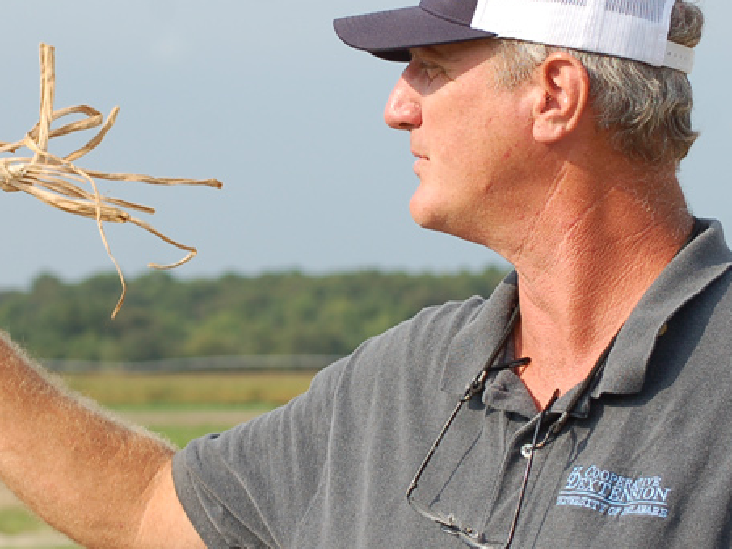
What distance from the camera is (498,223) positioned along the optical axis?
203 cm

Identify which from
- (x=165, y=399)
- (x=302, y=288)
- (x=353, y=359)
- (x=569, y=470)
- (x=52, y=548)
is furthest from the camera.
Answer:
(x=302, y=288)

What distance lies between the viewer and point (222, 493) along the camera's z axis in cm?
227

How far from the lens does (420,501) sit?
6.42ft

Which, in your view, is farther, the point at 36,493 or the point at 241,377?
the point at 241,377

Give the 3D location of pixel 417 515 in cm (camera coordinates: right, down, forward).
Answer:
(7, 35, 195)

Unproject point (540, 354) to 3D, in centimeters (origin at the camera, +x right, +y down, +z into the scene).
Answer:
(26, 12, 204)

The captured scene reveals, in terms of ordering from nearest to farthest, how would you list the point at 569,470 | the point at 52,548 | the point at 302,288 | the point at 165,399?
the point at 569,470 → the point at 52,548 → the point at 165,399 → the point at 302,288

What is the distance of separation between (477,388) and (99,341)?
3341 centimetres

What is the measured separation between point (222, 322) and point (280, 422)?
35.5 metres

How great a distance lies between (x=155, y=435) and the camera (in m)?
2.50

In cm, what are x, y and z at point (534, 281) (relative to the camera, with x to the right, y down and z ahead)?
(25, 1, 204)

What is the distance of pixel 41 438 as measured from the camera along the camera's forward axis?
237 centimetres

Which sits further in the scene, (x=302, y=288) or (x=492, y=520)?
(x=302, y=288)

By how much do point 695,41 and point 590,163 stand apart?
0.83 feet

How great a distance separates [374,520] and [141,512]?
0.57 meters

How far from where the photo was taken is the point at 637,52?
1941 mm

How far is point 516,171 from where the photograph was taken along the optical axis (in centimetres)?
198

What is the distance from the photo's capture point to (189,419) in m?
25.8

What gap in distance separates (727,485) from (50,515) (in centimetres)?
124

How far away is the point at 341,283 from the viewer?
3972 centimetres

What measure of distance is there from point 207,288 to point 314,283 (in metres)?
3.20

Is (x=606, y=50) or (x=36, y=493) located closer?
(x=606, y=50)
